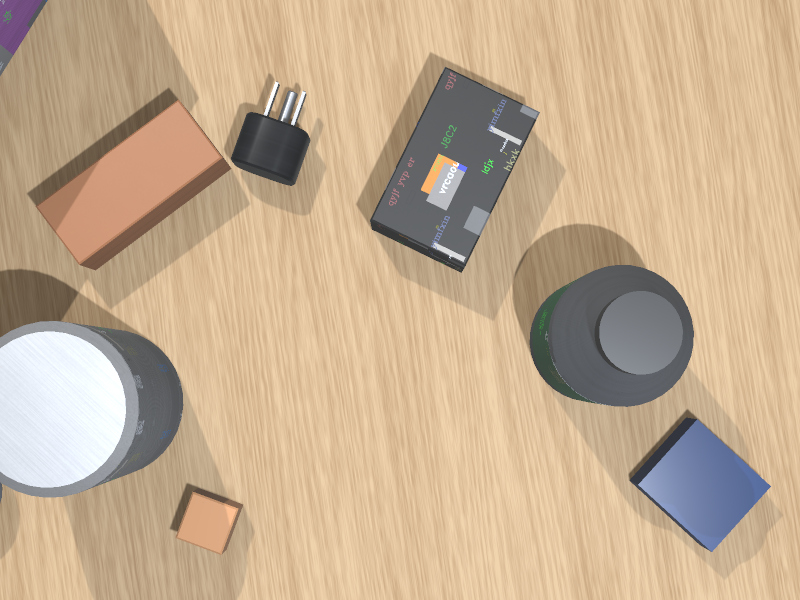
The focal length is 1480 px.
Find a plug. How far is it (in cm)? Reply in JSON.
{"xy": [273, 142], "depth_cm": 64.6}
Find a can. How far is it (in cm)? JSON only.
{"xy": [82, 406], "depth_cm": 55.1}
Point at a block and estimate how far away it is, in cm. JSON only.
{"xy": [209, 521], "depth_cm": 64.9}
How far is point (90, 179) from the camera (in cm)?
64.1
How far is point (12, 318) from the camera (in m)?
0.675
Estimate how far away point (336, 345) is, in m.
0.674
